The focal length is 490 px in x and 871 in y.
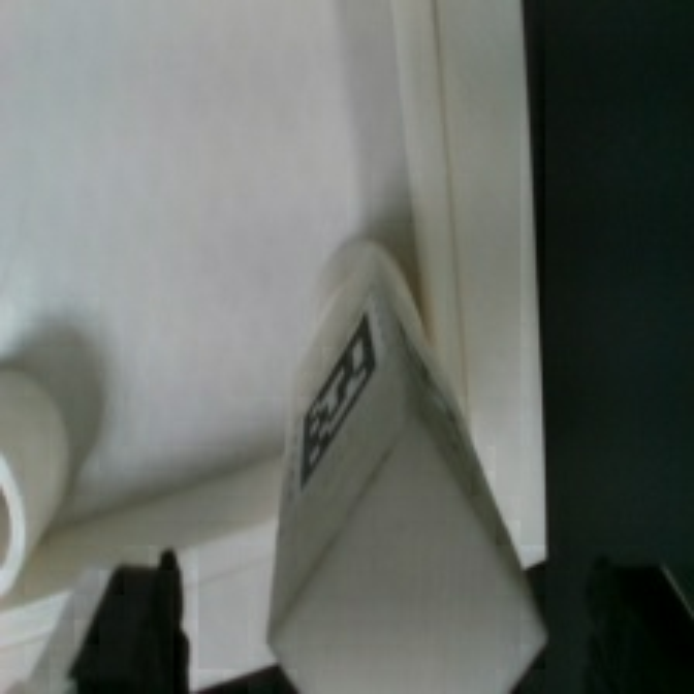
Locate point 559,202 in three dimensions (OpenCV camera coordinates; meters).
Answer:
(0.066, -0.025, 0.155)

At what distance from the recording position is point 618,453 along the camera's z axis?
17.2 cm

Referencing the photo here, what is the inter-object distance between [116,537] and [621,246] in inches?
6.69

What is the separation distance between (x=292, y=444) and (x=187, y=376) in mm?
64

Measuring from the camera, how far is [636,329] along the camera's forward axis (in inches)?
6.47

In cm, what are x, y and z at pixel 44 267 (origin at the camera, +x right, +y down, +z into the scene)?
(-9.2, -1.2, 14.7)

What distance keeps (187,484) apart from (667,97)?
0.548 ft

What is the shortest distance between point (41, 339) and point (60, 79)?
0.045m

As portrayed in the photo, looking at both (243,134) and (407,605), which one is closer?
(407,605)

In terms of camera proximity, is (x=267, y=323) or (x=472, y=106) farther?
(x=267, y=323)

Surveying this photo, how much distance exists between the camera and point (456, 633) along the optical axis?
7.2 centimetres

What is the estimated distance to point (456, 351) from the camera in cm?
13.3

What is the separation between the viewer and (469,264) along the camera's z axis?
0.129 metres

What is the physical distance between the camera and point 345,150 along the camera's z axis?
0.146m

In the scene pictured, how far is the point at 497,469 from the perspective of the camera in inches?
5.52

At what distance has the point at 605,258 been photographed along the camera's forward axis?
159 millimetres

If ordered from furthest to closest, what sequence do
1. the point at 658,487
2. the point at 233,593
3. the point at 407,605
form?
the point at 658,487
the point at 233,593
the point at 407,605

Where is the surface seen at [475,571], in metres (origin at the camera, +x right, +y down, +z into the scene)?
(0.018, 0.019, 0.071)

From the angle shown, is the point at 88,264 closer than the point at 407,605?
No

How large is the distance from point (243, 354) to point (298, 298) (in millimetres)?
21

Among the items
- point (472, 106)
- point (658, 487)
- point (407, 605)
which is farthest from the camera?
point (658, 487)

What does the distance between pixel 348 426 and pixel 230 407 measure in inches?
3.32

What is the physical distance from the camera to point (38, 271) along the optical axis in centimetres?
14.7
